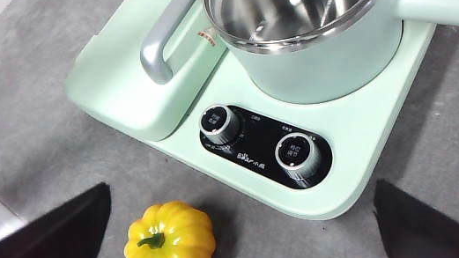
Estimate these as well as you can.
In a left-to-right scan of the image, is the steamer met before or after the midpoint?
after
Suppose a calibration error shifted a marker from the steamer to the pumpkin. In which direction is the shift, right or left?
left
